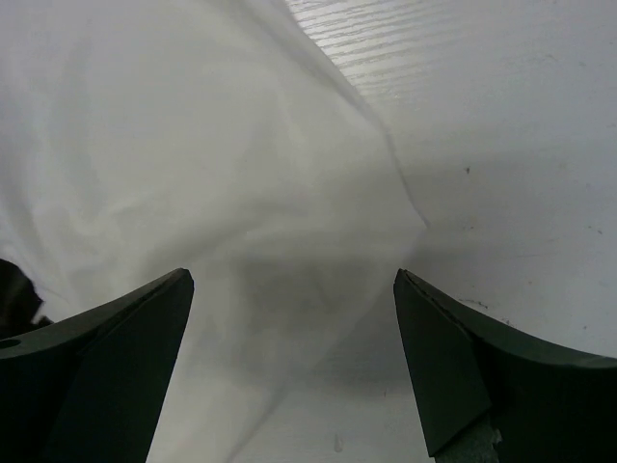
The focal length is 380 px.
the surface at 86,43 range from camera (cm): 16.7
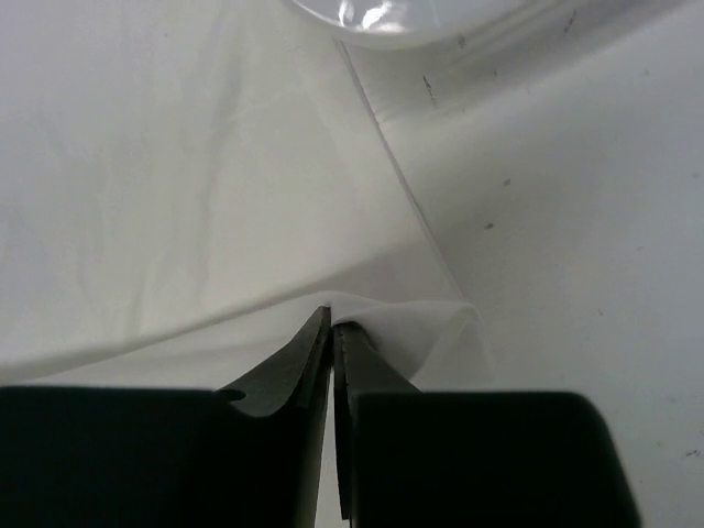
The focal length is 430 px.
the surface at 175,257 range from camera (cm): 22.4
